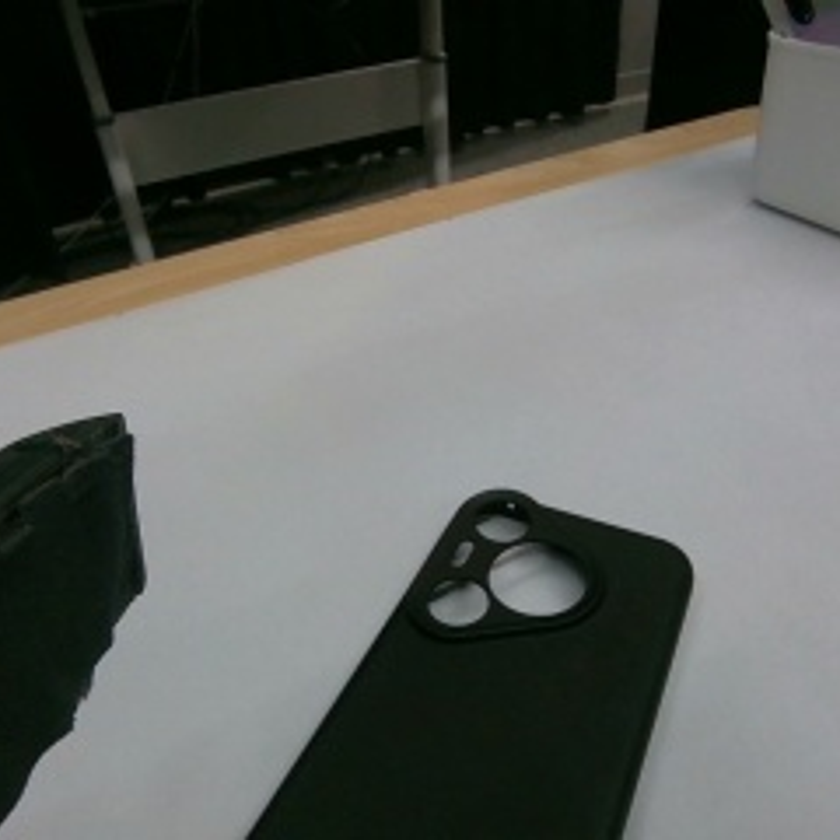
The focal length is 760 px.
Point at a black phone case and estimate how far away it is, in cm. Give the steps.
Location: (481, 743)
Edge pixels: (365, 658), (644, 737)
Apparent size = sqrt((644 - 365)**2 + (737 - 658)**2) = 290 px
True size ~ 7.5 cm
Depth = focal length * true size / apparent size = 760 * 7.5 / 290 = 19.7 cm
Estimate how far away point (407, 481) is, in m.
0.279
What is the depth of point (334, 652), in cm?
22.2
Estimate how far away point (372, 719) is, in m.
0.194
